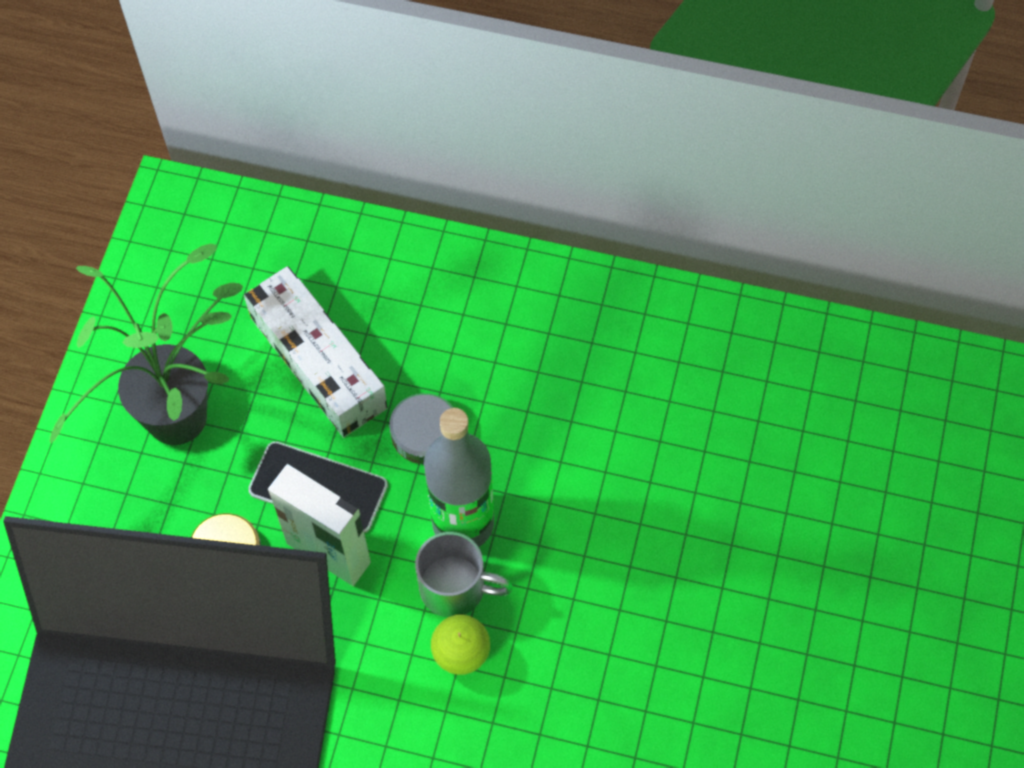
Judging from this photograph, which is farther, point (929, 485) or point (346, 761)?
point (929, 485)

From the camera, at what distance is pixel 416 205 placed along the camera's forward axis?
2631 mm

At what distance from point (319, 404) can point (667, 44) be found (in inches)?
40.83

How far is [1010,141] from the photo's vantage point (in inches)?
84.88

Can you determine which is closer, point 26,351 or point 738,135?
point 738,135

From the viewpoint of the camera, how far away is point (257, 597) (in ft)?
6.97

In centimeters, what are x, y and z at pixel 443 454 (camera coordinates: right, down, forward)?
(-7.6, 7.8, 209.1)

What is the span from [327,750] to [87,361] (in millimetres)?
600

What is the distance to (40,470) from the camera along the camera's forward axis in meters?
2.34

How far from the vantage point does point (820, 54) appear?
305.8cm

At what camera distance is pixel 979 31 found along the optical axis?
10.086 feet

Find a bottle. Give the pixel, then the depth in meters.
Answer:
(460, 480), 2.110 meters

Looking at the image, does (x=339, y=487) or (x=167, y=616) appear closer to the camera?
(x=167, y=616)

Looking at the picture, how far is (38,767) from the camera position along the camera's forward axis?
2170mm

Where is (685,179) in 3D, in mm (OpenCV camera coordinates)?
(220, -260, 2399)

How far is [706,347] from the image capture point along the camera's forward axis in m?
2.40

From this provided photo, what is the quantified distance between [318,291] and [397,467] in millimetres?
270

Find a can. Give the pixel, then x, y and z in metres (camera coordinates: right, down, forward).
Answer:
(417, 425), at (-0.116, 0.051, 2.325)

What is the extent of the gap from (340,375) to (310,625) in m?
0.33
